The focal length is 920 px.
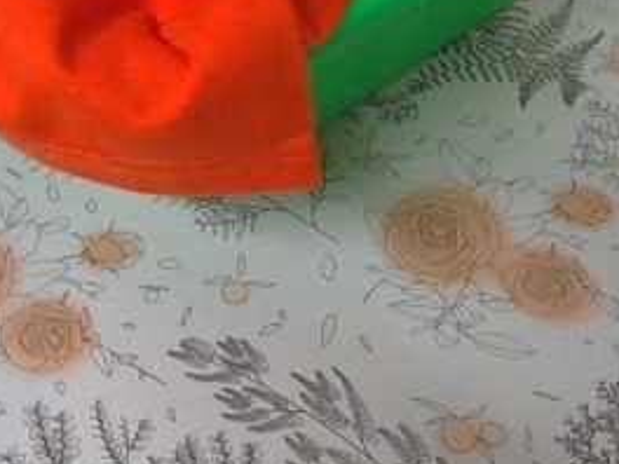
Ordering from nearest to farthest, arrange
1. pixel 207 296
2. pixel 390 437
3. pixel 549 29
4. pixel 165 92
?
pixel 165 92, pixel 390 437, pixel 207 296, pixel 549 29

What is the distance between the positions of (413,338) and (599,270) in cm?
7.4

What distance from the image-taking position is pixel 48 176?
1.128 ft

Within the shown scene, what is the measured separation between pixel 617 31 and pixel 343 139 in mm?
137

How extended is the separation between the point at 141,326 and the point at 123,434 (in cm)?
3.8

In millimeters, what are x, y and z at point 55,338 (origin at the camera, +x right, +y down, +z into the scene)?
(-84, 35, 306)

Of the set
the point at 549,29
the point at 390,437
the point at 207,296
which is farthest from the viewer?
the point at 549,29

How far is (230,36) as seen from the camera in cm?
23.6

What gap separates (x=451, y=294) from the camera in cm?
31.9

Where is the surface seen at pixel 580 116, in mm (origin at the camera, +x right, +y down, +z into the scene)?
(109, -47, 367)

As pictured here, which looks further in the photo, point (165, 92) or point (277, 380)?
point (277, 380)

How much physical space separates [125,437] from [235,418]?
0.035 meters

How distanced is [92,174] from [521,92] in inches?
7.49

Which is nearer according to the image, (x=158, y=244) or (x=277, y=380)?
(x=277, y=380)

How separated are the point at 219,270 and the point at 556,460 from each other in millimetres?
129

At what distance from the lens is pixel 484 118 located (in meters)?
0.365

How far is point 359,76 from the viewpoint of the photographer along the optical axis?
13.28 inches

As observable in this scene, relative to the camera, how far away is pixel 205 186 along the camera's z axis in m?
0.264

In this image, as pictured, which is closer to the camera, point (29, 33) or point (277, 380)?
point (29, 33)

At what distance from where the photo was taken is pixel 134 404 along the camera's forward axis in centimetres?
29.3

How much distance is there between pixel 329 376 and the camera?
0.300 meters

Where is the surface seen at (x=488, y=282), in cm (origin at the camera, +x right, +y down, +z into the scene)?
(6.3, 1.8, 32.2)

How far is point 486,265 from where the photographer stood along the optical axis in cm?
32.5
